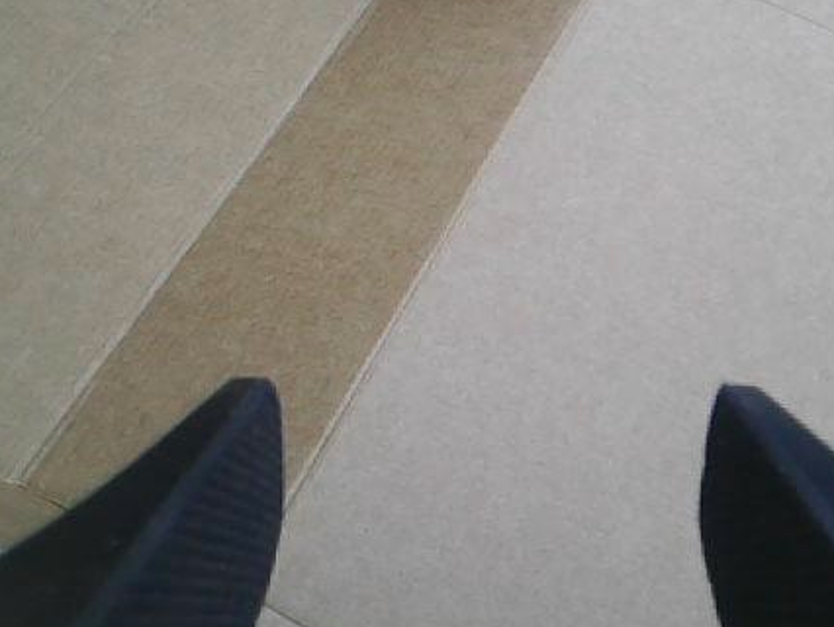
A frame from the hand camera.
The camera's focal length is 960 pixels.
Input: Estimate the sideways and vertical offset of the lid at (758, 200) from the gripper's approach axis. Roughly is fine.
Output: 10 centimeters to the right / 5 centimeters down.
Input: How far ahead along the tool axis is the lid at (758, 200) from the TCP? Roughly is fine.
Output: 22 centimeters.
